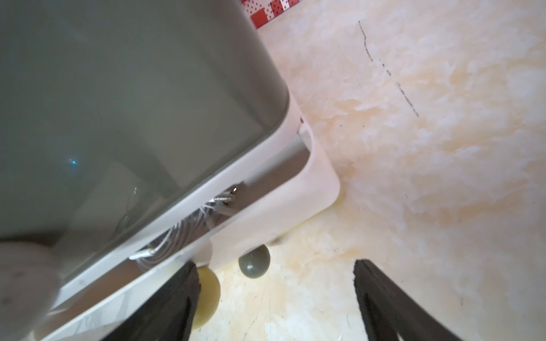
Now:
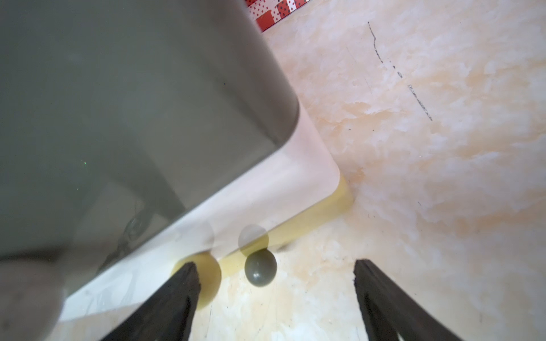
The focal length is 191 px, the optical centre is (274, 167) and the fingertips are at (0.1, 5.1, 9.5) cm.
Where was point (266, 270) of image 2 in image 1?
[259, 262]
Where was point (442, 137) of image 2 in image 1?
[428, 132]
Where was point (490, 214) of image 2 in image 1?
[471, 204]
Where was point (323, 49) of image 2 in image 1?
[315, 47]
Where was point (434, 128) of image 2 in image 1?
[421, 123]
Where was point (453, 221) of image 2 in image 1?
[437, 212]
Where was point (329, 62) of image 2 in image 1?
[321, 60]
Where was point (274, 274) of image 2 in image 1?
[267, 267]
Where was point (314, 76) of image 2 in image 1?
[307, 73]
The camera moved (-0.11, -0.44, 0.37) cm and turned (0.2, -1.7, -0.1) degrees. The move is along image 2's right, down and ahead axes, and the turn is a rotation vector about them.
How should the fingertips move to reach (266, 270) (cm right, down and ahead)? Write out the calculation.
Same point in image 1: (259, 262)
Lens distortion: small
With the camera's turn undone = (259, 262) rotated by (-0.2, 1.7, 0.1) degrees = (265, 263)
Shift in y = 263 - 270 = -7 px, too small to triangulate
Estimated depth ≈ 16.0 cm
Right of the camera ≈ -0.7 cm
Down from the camera ≈ 8.0 cm
Offset = (right, down, depth) - fingertips = (-0.7, 8.0, 16.0) - (0.1, 5.1, 9.5) = (-0.8, 2.9, 6.5) cm
Between the fingers? no
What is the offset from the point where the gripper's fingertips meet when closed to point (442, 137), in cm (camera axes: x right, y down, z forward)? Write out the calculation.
Same point in image 1: (428, 132)
Lens distortion: small
With the camera's turn undone = (428, 132) rotated by (-0.2, 1.7, 0.1) degrees = (438, 132)
Shift in y = 132 - 137 = -5 px, too small to triangulate
Estimated depth ≈ 16.7 cm
Right of the camera ≈ 14.7 cm
Down from the camera ≈ -2.4 cm
Offset = (right, down, depth) - fingertips = (14.7, -2.4, 16.7) - (0.1, 5.1, 9.5) = (14.6, -7.5, 7.2) cm
Between the fingers? no
